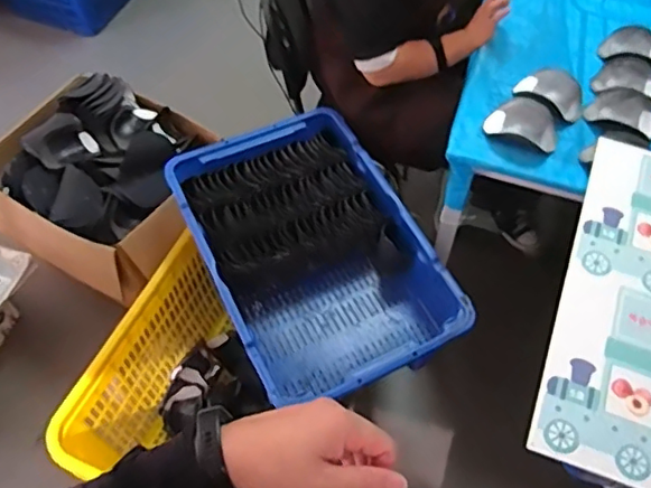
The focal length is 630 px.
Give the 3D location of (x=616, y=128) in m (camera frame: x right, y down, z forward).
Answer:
(0.582, -0.232, 1.230)

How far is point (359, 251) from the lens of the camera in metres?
1.54

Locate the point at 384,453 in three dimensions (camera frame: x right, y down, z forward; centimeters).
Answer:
(4.5, 15.8, 47.4)

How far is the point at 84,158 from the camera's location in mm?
1595

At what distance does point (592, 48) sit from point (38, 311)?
5.280ft

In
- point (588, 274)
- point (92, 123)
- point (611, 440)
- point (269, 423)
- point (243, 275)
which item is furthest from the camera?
point (92, 123)

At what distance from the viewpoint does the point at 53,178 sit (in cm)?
159.8

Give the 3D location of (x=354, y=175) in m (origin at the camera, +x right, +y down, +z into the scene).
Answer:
(0.069, -0.161, 1.474)

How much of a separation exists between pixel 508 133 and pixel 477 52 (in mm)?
258

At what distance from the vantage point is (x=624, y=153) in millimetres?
977

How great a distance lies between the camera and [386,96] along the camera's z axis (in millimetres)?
1512

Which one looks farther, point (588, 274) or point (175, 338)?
point (175, 338)

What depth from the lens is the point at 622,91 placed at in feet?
4.18

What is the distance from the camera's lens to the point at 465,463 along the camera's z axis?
1.66 meters

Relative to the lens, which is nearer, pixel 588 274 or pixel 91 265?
pixel 588 274

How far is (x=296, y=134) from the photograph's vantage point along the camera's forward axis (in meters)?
1.53

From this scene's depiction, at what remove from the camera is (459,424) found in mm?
1722

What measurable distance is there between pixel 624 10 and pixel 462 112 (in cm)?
54.0

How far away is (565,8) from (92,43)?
1930mm

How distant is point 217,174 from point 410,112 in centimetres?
48.3

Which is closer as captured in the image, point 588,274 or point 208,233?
point 588,274

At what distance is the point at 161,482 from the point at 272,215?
98.3cm

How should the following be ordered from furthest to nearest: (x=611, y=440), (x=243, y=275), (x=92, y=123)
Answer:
(x=92, y=123) > (x=243, y=275) > (x=611, y=440)
